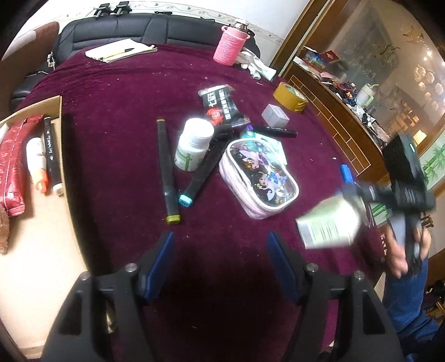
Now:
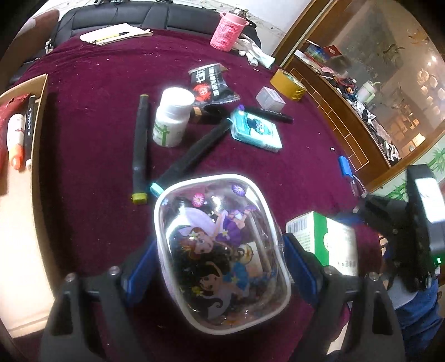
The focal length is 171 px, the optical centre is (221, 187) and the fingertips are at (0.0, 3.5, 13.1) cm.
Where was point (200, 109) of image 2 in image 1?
[214, 132]
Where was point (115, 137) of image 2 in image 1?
[140, 162]
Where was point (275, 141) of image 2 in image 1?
[281, 158]
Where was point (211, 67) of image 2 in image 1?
[221, 90]
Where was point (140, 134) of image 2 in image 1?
[164, 160]
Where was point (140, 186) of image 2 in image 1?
[172, 209]
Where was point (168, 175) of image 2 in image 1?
[193, 196]
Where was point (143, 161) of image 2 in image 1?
[171, 186]
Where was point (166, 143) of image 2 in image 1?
[188, 168]
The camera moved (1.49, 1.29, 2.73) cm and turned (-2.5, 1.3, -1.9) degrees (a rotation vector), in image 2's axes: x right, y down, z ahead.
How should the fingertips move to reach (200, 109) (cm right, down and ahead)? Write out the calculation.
Same point in image 1: (214, 132)
Lens distortion: too large to triangulate
Depth ≈ 20.4 cm
Right of the camera ≈ -2.8 cm
Down from the camera ≈ -10.2 cm
Offset = (right, down, depth) − fingertips = (-2.8, -10.2, 20.4) − (0.0, 3.5, 13.1) = (-2.8, -13.7, 7.3) cm
Is that point where the fingertips would close? no
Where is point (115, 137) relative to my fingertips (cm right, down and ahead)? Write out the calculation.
Same point in image 1: (140, 162)
Lens distortion: too large to triangulate
Depth ≈ 15.1 cm
Right of the camera ≈ -11.3 cm
Down from the camera ≈ -5.3 cm
Offset = (right, down, depth) − fingertips = (-11.3, -5.3, 15.1) − (0.0, 3.5, 13.1) = (-11.3, -8.8, 2.0) cm
Is that point where the fingertips would close? no
